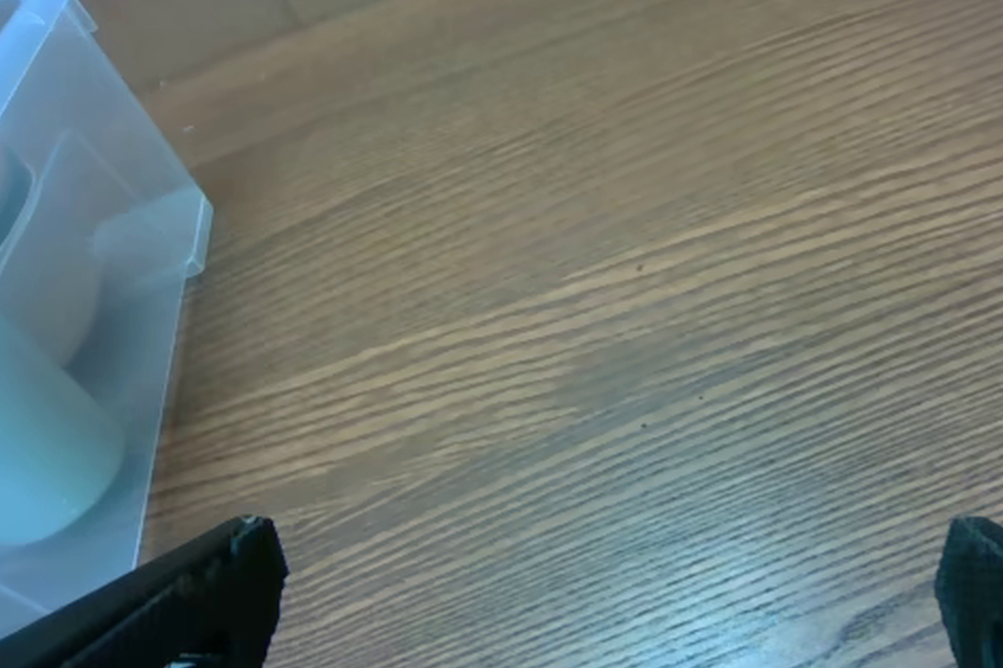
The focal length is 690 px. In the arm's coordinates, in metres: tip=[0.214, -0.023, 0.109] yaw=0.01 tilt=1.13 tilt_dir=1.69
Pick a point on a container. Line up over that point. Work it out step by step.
Container: pixel (67, 212)
Where the gripper would land: below the picture
Error right in the picture ≈ -0.234 m
Error up in the picture ≈ 0.172 m
Picture right, in the arm's axes = (cos(yaw), sin(yaw)) = (cos(0.01), sin(0.01)) = (1.000, 0.010)
Picture up, in the arm's axes = (-sin(yaw), cos(yaw)) = (-0.010, 1.000)
Move = error right * picture right + error up * picture up = -0.234 * (1.000, 0.010) + 0.172 * (-0.010, 1.000) = (-0.236, 0.170) m
New position = tip + move = (0.214, -0.023) + (-0.236, 0.170) = (-0.022, 0.147) m
Distance to move = sqrt((-0.236)^2 + 0.170^2) = 0.291 m
Already lined up (within 0.02 m)? 0.291 >= 0.02, so no
